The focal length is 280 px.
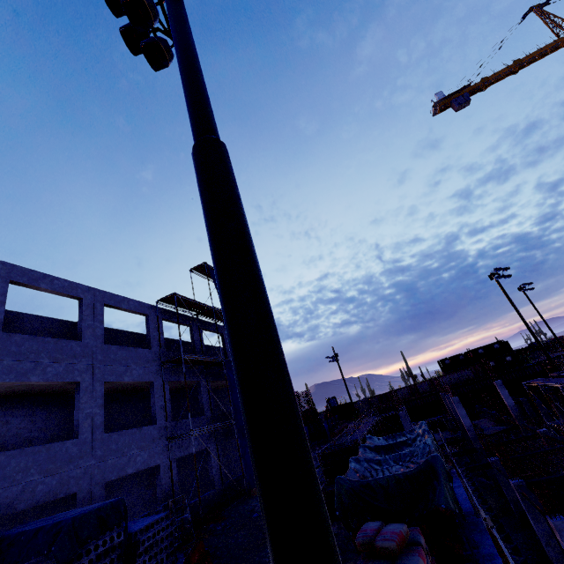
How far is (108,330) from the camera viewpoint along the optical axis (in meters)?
18.9

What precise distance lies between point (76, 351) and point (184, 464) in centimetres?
1275

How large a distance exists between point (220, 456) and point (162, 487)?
194 inches

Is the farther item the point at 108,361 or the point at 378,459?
the point at 108,361

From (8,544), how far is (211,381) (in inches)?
529

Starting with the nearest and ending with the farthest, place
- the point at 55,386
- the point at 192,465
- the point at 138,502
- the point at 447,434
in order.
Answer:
1. the point at 55,386
2. the point at 138,502
3. the point at 192,465
4. the point at 447,434

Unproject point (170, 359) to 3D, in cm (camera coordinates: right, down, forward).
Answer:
(-639, 442, 1617)

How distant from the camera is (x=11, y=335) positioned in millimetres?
10500

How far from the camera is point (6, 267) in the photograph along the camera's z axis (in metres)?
11.3

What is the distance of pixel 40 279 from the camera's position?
40.3 feet

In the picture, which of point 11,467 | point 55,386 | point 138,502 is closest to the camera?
point 11,467

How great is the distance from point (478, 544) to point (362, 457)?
286 cm

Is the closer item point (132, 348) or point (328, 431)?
point (132, 348)

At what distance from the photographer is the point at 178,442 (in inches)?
606

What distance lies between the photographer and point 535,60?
5072 cm

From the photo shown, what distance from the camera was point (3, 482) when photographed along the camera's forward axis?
8789 mm

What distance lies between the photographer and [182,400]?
22391mm

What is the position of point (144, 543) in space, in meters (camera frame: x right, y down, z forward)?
(-3.80, 7.20, 7.77)

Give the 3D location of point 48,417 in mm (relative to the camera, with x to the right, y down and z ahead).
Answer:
(-11551, 6678, 13922)

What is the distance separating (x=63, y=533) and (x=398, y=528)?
7.15 m

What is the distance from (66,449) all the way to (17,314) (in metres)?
8.19

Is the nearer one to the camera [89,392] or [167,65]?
[167,65]

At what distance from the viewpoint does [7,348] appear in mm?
10250
